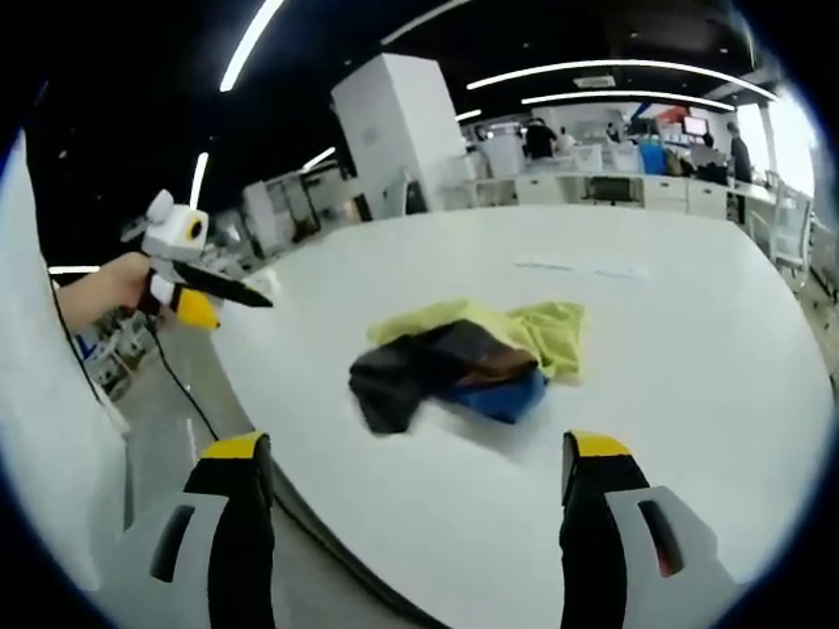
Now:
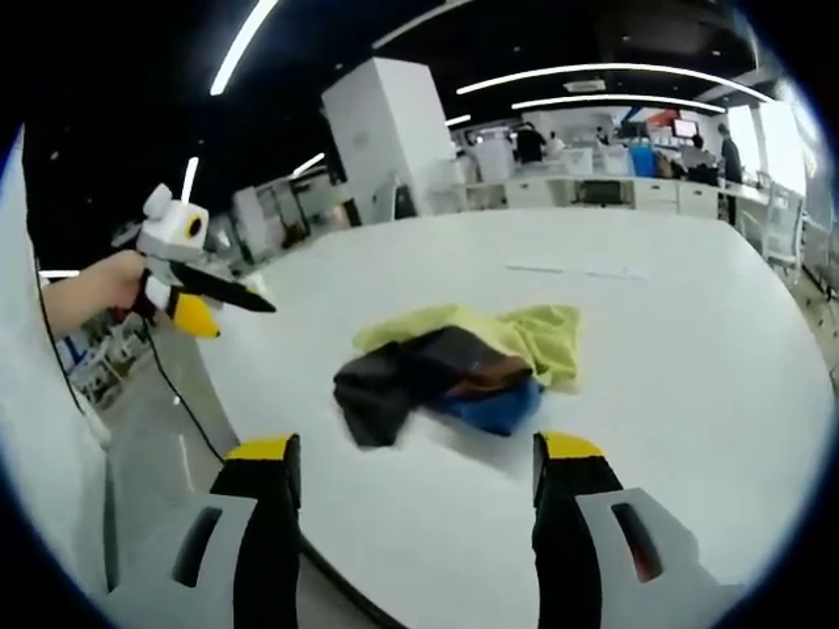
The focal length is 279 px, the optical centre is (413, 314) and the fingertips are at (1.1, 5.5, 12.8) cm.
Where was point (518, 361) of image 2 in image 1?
[524, 353]
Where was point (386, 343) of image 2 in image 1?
[399, 337]
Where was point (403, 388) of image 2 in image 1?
[415, 379]
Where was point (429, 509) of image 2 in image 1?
[439, 492]
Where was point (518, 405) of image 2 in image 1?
[523, 395]
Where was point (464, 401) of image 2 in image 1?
[473, 390]
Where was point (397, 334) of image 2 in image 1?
[410, 328]
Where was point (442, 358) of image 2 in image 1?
[453, 351]
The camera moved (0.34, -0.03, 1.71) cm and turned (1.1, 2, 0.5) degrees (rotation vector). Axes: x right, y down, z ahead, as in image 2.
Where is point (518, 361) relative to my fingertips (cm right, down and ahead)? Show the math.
In image 1: (524, 353)
Lens distortion: small
Corrected for the turn = (524, 353) rotated by (-1.1, -2, -0.5) degrees = (514, 357)
Shift in x = 514 - 518 = -4 px, too small to triangulate
Depth ≈ 25.8 cm
Right of the camera ≈ 10.3 cm
Down from the camera ≈ 4.5 cm
From the fingertips = (right, down, depth) - fingertips = (10.3, 4.5, 25.8) - (1.1, 5.5, 12.8) = (9.2, -1.0, 13.0) cm
Between the fingers? no
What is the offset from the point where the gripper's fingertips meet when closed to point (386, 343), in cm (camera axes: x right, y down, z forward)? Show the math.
In image 1: (399, 337)
Lens distortion: small
Corrected for the turn = (399, 337) rotated by (-1.1, -2, -0.5) degrees = (389, 343)
Shift in x = 389 - 386 = 3 px, too small to triangulate
Depth ≈ 35.6 cm
Right of the camera ≈ -3.6 cm
Down from the camera ≈ 3.7 cm
From the fingertips = (right, down, depth) - fingertips = (-3.6, 3.7, 35.6) - (1.1, 5.5, 12.8) = (-4.7, -1.8, 22.8) cm
Between the fingers? no
